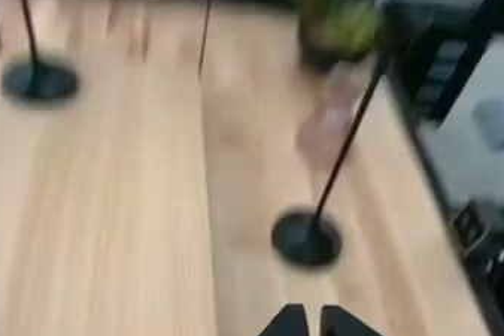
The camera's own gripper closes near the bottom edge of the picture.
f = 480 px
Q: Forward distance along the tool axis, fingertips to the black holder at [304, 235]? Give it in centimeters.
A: 29.8 centimeters
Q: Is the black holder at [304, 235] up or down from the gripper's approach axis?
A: down
